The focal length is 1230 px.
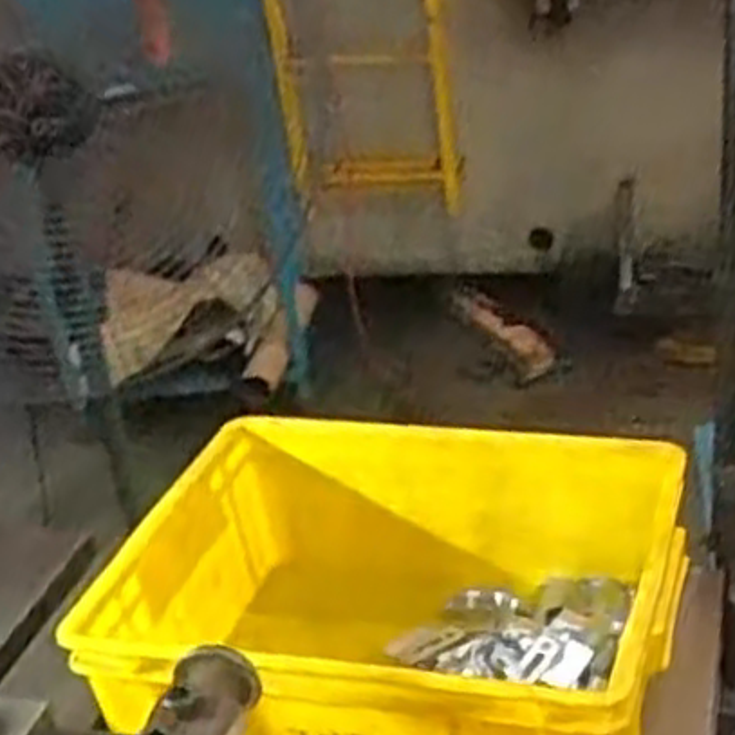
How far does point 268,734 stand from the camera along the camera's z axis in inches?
28.69

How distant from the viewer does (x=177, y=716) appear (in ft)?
1.93

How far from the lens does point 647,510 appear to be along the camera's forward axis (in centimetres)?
87.0

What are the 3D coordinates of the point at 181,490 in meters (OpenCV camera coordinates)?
(-0.130, 0.087, 0.875)

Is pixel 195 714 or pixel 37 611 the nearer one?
pixel 195 714

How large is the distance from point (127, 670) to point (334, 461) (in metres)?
0.25

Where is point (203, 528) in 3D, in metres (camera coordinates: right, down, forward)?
(-0.114, 0.113, 0.869)

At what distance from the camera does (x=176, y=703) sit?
59.2 cm

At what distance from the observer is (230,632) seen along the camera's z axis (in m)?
0.88

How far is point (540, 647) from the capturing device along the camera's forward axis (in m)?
0.76

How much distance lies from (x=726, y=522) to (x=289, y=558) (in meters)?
0.37

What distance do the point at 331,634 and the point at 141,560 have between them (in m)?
0.17

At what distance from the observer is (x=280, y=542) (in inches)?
37.97

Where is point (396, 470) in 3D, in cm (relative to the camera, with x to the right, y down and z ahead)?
(2.1, 7.5, 89.4)

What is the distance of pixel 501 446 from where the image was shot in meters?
0.87

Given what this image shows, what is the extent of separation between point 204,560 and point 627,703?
35.6cm

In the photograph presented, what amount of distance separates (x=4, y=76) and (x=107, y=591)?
1.17 metres

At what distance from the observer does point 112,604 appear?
0.80 m

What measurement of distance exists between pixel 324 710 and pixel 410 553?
28.3 centimetres
